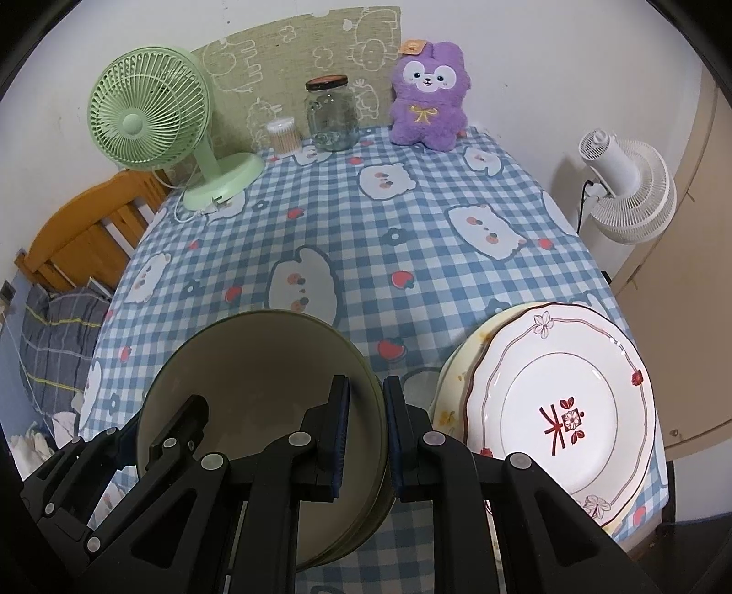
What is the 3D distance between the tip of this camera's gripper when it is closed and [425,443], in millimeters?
56

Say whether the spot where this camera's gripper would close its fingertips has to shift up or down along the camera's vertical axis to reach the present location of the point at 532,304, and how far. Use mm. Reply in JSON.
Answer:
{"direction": "up", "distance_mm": 44}

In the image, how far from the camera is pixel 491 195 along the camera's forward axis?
0.34m

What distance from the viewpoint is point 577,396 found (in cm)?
16.7

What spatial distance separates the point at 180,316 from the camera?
0.28 meters

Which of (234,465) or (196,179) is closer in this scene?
(234,465)

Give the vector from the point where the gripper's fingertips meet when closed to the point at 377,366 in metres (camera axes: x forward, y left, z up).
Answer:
(0.102, -0.010, -0.007)

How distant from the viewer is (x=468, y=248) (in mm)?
291

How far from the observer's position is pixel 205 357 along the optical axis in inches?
5.58

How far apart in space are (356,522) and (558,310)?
19.6 centimetres

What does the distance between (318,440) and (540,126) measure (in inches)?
29.82

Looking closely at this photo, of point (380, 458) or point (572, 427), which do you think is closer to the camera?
point (380, 458)

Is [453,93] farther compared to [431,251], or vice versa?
[453,93]

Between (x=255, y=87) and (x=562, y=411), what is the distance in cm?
65.0

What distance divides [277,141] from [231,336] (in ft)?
1.43

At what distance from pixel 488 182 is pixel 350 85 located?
1.052 ft

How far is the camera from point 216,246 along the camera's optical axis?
34.2 centimetres

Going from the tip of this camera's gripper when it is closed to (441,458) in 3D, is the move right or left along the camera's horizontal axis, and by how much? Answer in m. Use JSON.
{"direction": "right", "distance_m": 0.020}

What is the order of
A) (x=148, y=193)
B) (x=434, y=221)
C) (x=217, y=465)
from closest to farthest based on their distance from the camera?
(x=217, y=465)
(x=434, y=221)
(x=148, y=193)

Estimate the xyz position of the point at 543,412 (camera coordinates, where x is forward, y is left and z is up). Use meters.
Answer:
(0.167, -0.131, -0.073)

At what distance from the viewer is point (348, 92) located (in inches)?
14.38

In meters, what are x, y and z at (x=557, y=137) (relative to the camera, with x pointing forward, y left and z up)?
(0.481, -0.486, 0.444)

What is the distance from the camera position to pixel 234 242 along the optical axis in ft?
1.11

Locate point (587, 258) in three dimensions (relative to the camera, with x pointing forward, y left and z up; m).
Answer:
(0.269, -0.283, 0.070)

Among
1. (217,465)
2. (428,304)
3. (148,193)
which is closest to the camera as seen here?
(217,465)

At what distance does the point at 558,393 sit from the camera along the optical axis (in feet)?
0.56

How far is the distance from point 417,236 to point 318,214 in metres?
0.13
